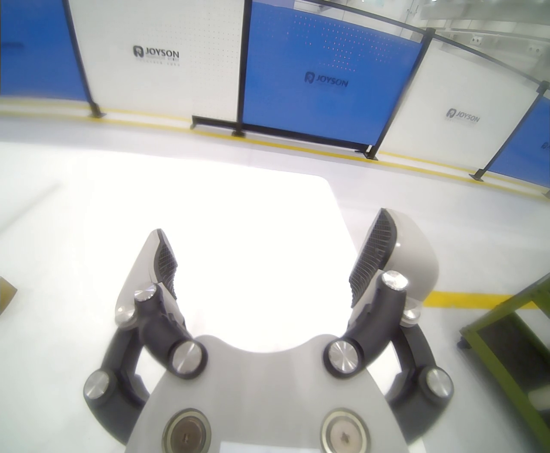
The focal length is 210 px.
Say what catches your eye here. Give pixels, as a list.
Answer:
- padlock [4,294]

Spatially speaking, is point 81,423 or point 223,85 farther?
point 223,85

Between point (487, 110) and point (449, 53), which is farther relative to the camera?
point (487, 110)

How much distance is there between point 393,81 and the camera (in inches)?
69.64

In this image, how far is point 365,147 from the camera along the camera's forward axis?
2.22m

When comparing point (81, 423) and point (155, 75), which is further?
point (155, 75)

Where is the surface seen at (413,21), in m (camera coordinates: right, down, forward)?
(1.127, -1.605, 1.513)

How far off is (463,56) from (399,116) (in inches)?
26.62

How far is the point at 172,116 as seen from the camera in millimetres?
2053

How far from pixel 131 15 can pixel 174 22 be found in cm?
35.3

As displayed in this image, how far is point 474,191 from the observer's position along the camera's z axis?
2145 mm

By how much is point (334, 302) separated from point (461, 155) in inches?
115.81

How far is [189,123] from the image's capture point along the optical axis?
2.10m

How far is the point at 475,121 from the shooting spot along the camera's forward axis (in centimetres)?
196.7

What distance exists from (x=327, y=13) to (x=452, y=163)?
2075 millimetres

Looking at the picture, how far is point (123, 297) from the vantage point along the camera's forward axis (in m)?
0.08

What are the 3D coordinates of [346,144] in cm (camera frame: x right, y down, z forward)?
(78.9, -81.2, 219.0)

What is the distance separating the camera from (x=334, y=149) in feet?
7.37
